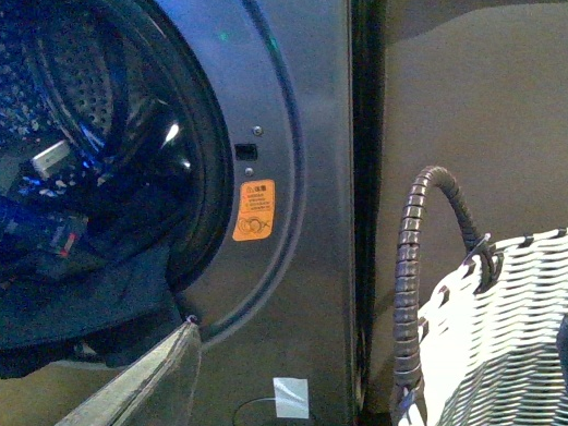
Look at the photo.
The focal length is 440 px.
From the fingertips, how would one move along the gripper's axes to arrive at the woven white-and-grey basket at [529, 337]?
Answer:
You'd move 0.162m right, 0.197m down and 0.204m forward.
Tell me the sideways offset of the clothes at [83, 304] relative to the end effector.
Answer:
My estimate is 0.255m left.
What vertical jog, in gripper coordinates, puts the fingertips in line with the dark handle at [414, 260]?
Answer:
It's 0.042m down.
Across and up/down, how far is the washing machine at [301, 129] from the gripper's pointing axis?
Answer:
It's 0.034m left and 0.034m down.
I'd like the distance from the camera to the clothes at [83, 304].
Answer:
Roughly 0.425m.
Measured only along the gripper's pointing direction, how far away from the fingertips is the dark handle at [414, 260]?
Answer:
Around 0.091m to go.
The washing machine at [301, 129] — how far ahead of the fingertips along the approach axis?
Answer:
About 0.268m.
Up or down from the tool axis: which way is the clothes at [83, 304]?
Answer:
The gripper should go down.
